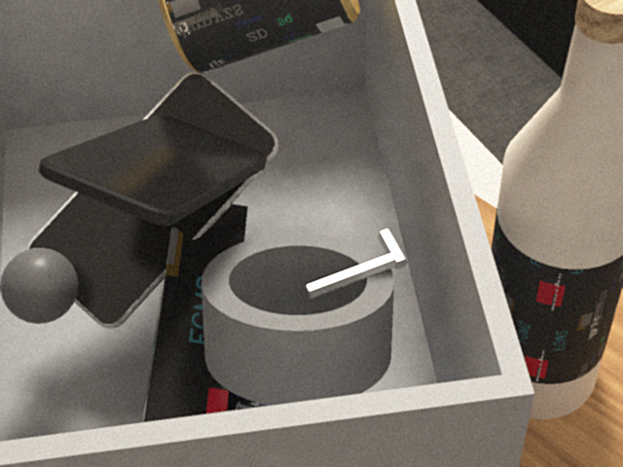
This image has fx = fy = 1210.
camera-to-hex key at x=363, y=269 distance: 26.0 inches
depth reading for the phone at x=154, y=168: 25.4 inches
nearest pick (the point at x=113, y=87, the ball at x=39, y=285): the ball at x=39, y=285
